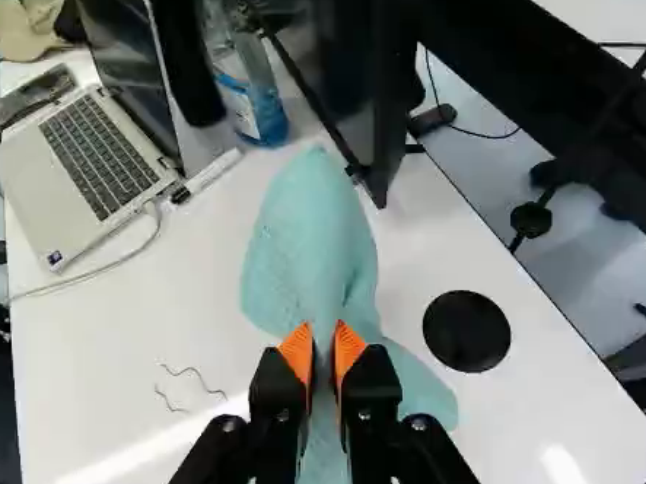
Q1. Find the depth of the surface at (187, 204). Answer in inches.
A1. about 19.5 inches

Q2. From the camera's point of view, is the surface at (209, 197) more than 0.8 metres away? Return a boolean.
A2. false

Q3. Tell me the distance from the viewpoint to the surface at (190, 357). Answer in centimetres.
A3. about 38.1 centimetres

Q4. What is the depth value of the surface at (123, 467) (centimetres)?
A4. about 32.7 centimetres

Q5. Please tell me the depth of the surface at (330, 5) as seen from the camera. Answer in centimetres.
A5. about 29.4 centimetres

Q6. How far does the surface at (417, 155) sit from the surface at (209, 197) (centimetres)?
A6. about 29.4 centimetres

